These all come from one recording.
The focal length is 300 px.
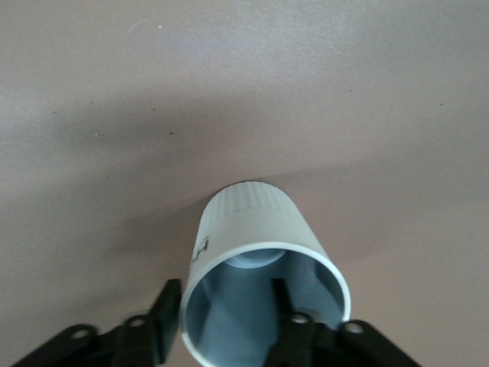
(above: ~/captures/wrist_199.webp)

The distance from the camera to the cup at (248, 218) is 15cm.
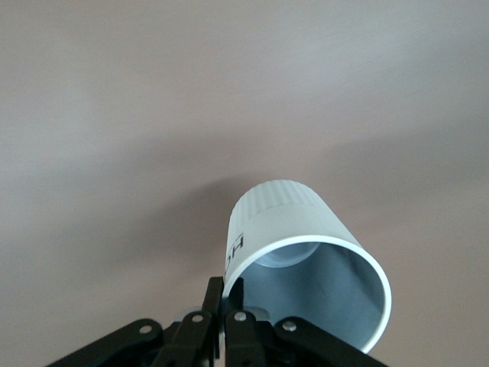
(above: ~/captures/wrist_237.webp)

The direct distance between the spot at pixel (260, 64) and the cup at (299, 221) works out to 23cm.
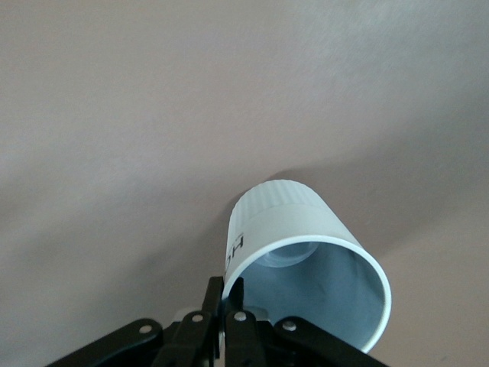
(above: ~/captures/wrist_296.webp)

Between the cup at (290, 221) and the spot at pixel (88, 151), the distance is 19cm.
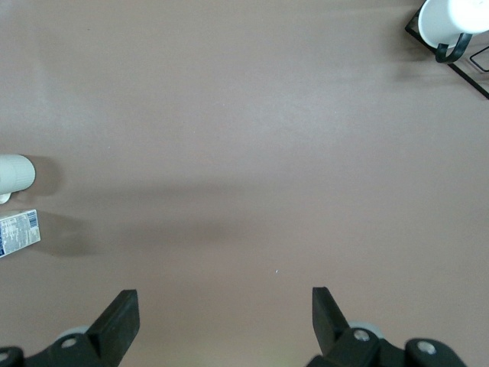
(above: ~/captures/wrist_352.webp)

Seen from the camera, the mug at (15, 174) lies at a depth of 57cm.
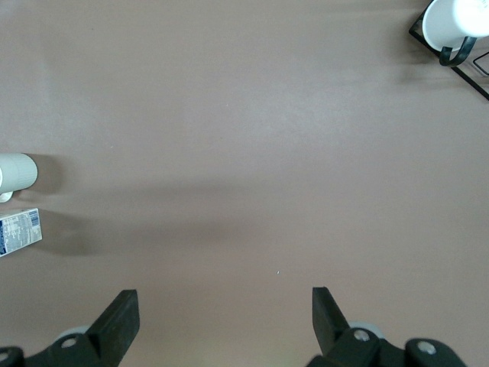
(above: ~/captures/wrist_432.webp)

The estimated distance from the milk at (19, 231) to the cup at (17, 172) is 11cm.
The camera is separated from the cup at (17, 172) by 57cm.
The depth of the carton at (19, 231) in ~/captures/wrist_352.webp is 58cm.
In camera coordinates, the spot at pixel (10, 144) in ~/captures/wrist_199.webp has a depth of 20cm.
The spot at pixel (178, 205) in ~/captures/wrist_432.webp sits 63cm from the camera.
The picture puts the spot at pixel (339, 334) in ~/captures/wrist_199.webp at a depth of 11cm.
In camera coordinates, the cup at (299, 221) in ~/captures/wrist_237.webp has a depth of 14cm.
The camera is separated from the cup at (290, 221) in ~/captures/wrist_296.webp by 15cm.
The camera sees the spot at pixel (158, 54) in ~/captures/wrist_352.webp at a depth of 58cm.
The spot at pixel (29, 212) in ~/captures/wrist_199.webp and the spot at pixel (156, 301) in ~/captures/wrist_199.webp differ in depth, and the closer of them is the spot at pixel (156, 301) in ~/captures/wrist_199.webp.
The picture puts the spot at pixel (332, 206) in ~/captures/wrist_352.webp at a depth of 62cm.
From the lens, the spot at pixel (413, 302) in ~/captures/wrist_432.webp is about 64cm away.
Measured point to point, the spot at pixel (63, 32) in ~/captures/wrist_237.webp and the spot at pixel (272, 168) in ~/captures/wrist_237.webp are 27cm apart.
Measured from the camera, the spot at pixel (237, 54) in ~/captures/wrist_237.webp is 32cm away.
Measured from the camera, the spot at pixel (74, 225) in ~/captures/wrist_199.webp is 22cm away.
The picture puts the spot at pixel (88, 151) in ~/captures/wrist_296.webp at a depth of 24cm.
